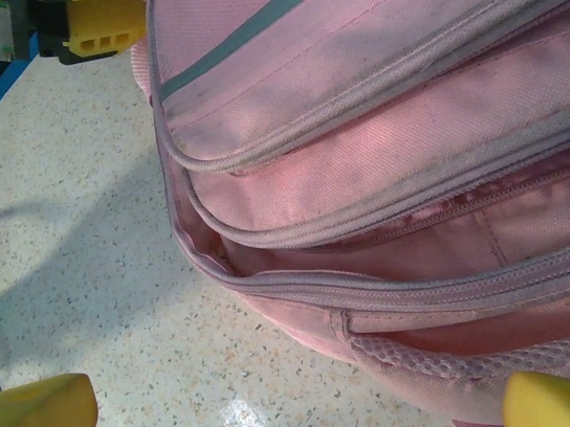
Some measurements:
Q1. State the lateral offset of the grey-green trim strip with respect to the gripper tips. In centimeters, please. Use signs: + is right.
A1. -2.2

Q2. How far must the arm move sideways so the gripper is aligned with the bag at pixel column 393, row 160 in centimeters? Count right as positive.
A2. +2.9

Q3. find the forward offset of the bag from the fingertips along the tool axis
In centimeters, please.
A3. 5.5

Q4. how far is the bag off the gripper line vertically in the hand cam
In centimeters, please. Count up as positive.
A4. +3.9

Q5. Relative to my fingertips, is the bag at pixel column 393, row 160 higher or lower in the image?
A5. higher

